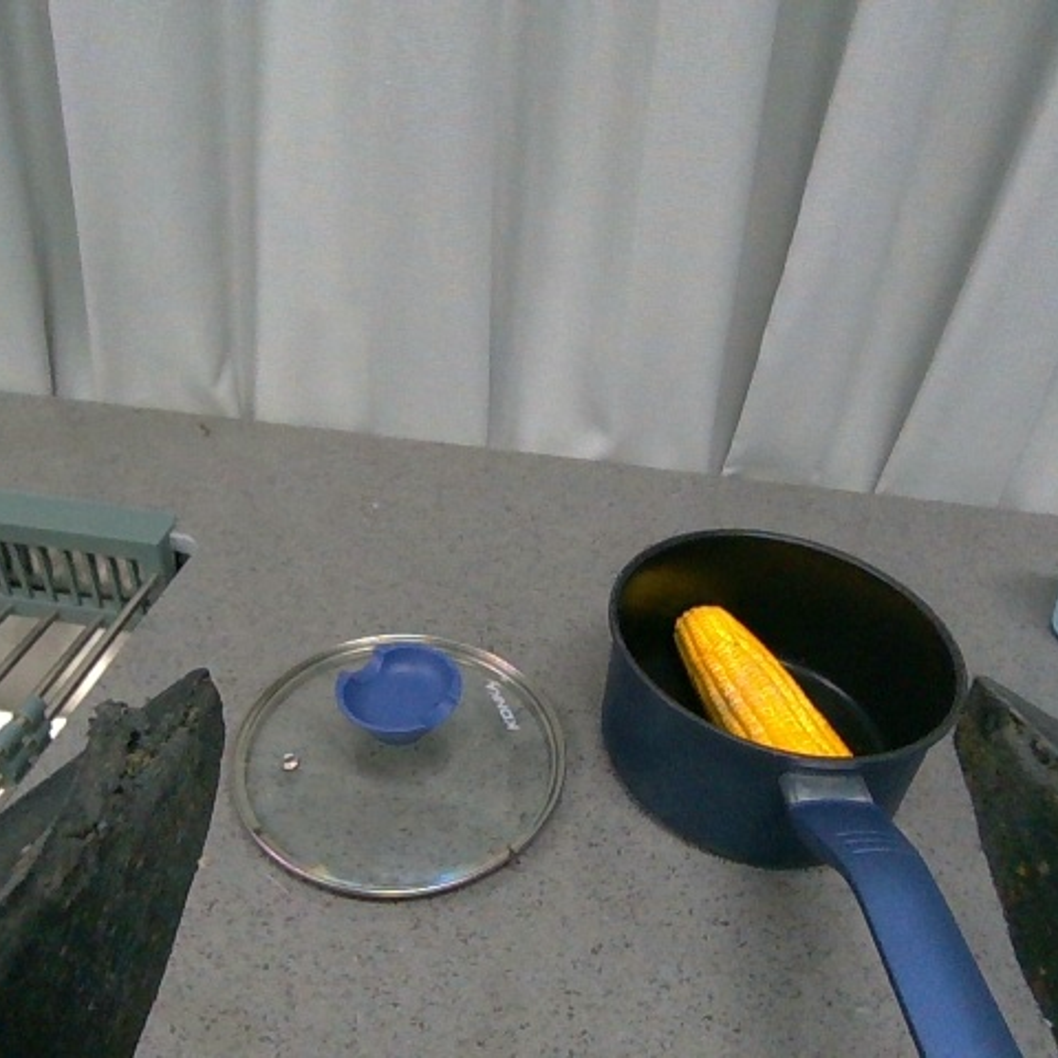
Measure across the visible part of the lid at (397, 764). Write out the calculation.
True size ≈ 12.6 cm
Edge pixels: (397, 635), (397, 898)
Size in the image = 898 - 635 = 263 px
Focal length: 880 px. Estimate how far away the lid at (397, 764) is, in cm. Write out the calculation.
Depth = focal length × true size / size in the image = 880 × 12.6 / 263 = 42.2 cm
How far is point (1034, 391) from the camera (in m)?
0.65
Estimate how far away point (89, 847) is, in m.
0.07
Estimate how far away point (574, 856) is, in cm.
41.1
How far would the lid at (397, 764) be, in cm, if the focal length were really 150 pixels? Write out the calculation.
Depth = focal length × true size / size in the image = 150 × 12.6 / 263 = 7.2 cm
